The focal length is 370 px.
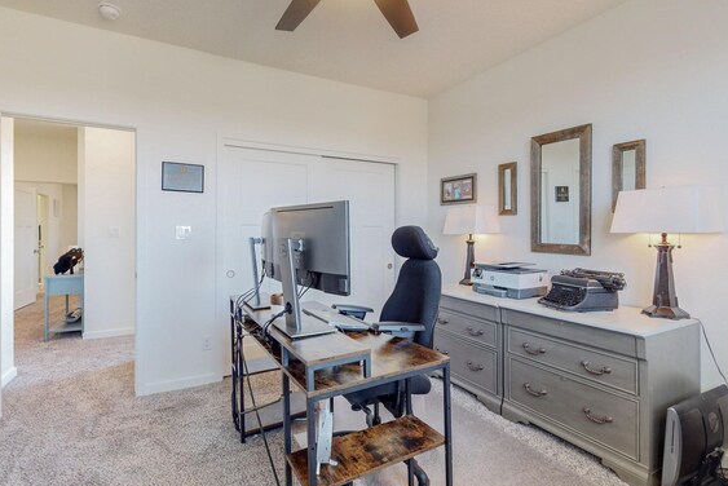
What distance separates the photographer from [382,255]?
13.1ft

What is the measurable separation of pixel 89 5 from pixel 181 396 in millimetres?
2795

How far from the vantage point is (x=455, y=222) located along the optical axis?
11.0 ft

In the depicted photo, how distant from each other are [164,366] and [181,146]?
5.74 feet

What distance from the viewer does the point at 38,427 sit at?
2.24m

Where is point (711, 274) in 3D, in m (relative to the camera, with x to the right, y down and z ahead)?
(1.91, 0.17, 2.12)

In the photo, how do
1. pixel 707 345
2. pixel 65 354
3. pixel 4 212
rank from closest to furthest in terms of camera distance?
1. pixel 707 345
2. pixel 4 212
3. pixel 65 354

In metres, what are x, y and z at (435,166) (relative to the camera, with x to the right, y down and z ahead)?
(0.77, -0.84, 4.02)

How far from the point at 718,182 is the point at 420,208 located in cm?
239

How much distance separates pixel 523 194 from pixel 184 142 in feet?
9.21

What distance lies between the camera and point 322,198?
3.57 metres

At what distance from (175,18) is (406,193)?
8.45 feet

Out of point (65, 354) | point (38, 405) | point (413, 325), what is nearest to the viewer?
point (413, 325)

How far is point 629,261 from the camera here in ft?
8.02

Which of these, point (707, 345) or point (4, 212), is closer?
point (707, 345)

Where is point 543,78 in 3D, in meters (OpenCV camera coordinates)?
(1.41, -1.30, 2.92)

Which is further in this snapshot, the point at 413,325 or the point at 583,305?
the point at 583,305

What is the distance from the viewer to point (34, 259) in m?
6.08

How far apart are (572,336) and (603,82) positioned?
68.4 inches

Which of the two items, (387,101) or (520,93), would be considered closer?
(520,93)

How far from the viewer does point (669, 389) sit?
1972 millimetres

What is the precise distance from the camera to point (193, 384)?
2.92m

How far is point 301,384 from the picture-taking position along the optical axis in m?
1.20
